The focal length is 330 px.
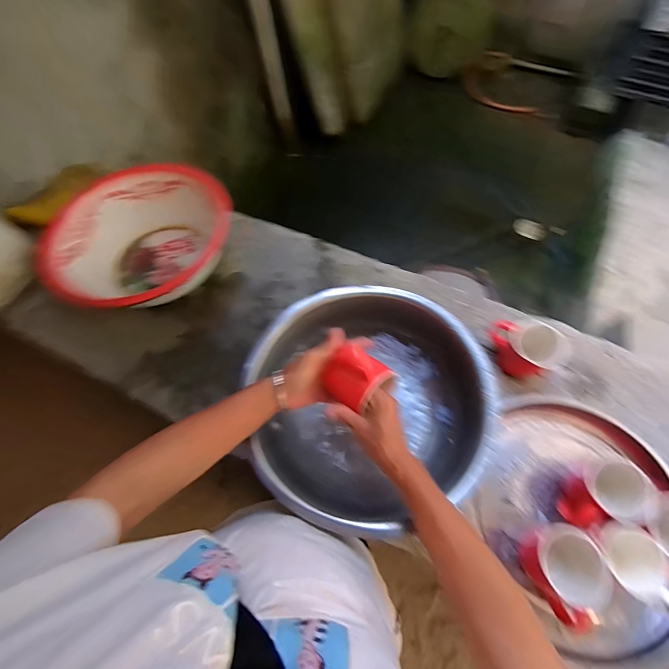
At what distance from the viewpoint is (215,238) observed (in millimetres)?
679

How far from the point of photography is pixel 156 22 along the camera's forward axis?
0.956m

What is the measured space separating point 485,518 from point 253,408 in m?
0.392

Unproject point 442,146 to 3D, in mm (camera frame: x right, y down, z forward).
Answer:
(651, -1131, 2013)

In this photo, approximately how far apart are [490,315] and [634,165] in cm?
181.2

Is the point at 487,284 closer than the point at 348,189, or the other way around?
the point at 487,284

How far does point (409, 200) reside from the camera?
2096 millimetres

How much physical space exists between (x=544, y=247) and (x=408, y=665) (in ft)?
6.336

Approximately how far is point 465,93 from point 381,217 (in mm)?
913

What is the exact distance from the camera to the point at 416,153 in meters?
2.021

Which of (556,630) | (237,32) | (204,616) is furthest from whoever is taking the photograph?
(237,32)

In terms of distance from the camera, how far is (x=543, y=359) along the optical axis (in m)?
0.549

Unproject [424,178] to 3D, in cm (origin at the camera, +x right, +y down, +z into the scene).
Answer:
(55.2, -95.9, 206.0)

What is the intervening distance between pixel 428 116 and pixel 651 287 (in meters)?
1.487

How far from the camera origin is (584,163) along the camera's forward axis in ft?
6.070

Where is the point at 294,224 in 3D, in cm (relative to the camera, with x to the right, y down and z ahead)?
(-22.6, -62.0, 189.5)

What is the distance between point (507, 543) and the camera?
494 mm

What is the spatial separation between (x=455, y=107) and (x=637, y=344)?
193.1 centimetres

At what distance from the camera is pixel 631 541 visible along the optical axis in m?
0.457

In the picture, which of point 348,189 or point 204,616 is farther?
point 348,189

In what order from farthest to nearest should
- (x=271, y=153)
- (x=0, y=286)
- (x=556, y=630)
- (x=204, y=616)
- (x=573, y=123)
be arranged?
(x=573, y=123)
(x=271, y=153)
(x=0, y=286)
(x=556, y=630)
(x=204, y=616)

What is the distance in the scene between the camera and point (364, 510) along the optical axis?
20.54 inches

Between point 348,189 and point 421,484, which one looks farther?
point 348,189
